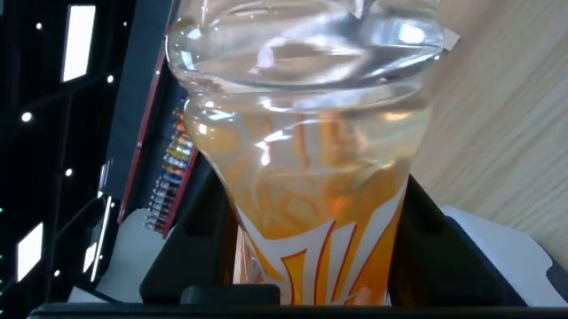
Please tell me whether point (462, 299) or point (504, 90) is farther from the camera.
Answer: point (504, 90)
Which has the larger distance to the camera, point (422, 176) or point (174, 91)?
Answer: point (174, 91)
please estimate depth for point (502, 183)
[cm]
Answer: approximately 22.3 centimetres
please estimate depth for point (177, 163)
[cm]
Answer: approximately 190.1 centimetres
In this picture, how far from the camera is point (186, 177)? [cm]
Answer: approximately 193.4 centimetres
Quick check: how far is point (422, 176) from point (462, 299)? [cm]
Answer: approximately 27.4 centimetres
